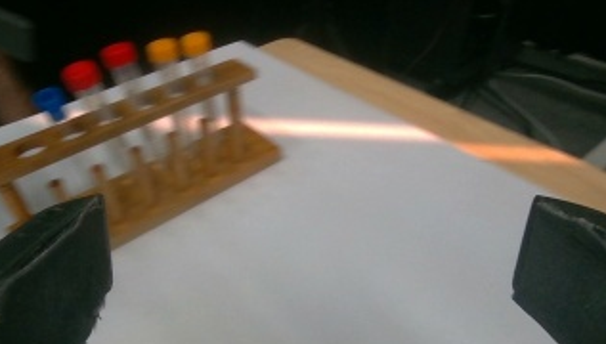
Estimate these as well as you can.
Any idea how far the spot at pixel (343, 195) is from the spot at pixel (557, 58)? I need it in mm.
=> 2013 mm
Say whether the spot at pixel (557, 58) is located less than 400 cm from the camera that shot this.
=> yes
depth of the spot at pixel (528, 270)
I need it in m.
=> 0.085 m
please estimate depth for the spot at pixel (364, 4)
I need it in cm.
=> 155.2 cm
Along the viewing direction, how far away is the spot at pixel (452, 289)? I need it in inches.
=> 11.9 in
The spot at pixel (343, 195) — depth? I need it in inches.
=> 14.8 in
